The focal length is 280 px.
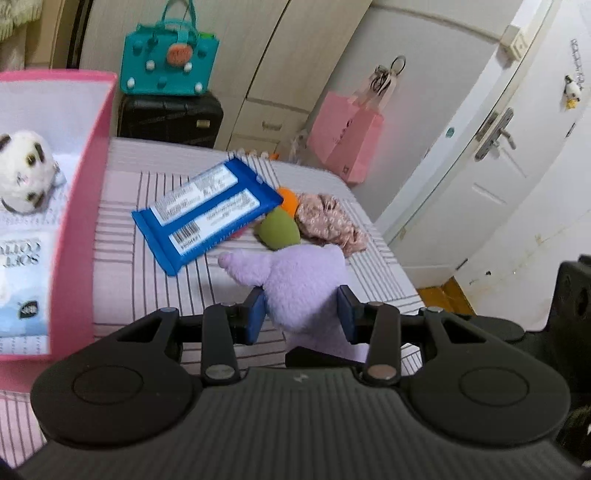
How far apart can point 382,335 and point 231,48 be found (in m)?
1.094

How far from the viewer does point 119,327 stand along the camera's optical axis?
169 mm

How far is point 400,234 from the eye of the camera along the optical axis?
101.6 centimetres

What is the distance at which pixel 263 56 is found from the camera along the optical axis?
0.946 meters

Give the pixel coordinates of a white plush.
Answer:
(26, 174)

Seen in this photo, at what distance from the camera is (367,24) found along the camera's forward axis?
97.8 cm

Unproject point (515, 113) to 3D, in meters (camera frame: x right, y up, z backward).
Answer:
(0.746, 0.393, -0.665)

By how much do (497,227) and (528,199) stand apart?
26.2 centimetres

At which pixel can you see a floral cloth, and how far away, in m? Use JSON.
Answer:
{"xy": [332, 222], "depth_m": 0.321}

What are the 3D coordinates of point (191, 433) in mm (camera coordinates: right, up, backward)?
(-20, -39, -39)

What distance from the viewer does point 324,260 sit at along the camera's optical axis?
0.522 ft

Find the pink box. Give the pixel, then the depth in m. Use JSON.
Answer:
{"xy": [85, 207], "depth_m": 0.151}

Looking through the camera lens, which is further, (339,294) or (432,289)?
(432,289)

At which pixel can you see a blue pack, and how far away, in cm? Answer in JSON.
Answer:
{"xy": [207, 213], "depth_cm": 25.2}

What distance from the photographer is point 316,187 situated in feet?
1.502

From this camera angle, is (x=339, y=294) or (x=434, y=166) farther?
(x=434, y=166)

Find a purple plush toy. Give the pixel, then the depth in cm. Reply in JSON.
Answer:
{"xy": [303, 285], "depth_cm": 14.6}

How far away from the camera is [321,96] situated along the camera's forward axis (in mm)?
1211

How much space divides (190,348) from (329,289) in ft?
0.402

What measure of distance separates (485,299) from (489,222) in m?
0.529

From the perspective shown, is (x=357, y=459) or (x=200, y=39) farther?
(x=200, y=39)

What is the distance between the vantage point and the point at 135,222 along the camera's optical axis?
24.4 cm
